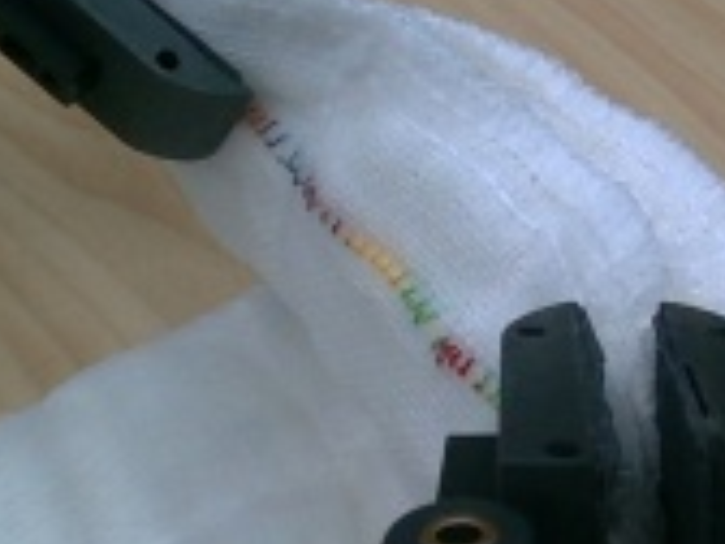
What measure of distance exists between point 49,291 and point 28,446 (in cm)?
4.6

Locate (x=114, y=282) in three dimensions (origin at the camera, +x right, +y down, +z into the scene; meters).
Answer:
(-0.061, 0.003, 0.255)

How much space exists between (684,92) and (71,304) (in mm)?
193

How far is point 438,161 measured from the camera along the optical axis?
0.371ft

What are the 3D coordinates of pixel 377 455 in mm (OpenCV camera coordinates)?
(4, 42, 216)

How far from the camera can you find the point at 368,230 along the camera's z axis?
4.62 inches

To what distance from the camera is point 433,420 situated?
10.8 cm

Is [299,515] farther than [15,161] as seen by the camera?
No

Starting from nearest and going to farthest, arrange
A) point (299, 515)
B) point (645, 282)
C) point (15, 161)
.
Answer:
point (645, 282), point (299, 515), point (15, 161)

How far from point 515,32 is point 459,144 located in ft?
0.72

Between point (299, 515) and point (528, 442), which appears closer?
point (528, 442)

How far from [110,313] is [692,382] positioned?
0.19 meters

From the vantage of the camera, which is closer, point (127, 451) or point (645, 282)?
point (645, 282)

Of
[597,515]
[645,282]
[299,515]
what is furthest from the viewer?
[299,515]

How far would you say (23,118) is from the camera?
30.0cm

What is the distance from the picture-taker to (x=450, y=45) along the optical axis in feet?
0.41

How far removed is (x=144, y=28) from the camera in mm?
140

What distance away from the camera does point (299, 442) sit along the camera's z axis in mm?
220

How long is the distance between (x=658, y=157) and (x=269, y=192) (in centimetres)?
5.5

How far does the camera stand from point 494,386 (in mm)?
98

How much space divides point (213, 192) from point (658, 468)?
0.292ft

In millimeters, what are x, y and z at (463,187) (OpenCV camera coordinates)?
(12, -10, 109)

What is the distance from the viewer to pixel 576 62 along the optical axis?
1.010 feet
